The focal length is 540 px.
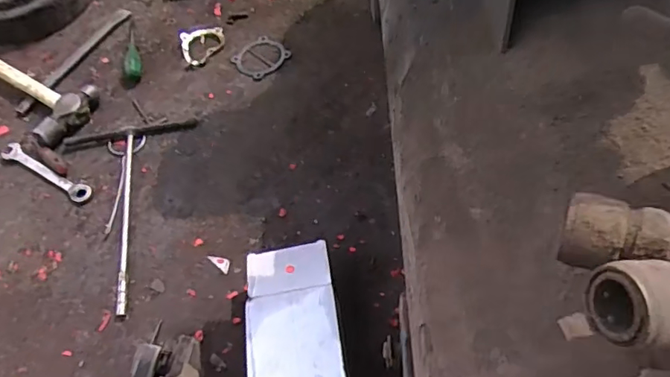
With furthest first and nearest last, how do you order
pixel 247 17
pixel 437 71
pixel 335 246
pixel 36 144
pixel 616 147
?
1. pixel 247 17
2. pixel 36 144
3. pixel 335 246
4. pixel 437 71
5. pixel 616 147

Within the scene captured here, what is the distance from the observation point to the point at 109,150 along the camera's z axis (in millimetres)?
839

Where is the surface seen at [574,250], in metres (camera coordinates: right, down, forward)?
(0.072, 0.019, 0.163)

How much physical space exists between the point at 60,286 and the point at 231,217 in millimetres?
240

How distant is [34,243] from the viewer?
0.749m

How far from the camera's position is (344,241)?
2.330ft

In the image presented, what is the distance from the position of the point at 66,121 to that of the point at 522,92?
0.757 m

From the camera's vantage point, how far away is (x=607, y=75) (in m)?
0.293

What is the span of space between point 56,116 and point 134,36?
0.833ft

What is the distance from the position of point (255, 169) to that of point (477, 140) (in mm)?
522

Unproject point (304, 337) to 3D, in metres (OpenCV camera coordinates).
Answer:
(-0.033, 0.161, 0.584)

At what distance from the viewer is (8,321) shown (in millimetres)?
685

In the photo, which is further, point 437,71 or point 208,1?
point 208,1

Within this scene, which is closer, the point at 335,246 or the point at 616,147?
the point at 616,147

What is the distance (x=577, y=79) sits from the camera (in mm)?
300

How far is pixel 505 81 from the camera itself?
0.328 m

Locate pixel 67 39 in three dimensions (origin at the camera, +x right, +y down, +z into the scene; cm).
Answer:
(-50.3, -27.9, 101.5)

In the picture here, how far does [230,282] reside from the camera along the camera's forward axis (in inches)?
27.60

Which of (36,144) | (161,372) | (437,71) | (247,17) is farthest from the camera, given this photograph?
(247,17)

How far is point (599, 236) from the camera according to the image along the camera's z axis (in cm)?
16.1

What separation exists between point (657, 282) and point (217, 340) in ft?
1.953

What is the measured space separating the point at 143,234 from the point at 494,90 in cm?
56.7
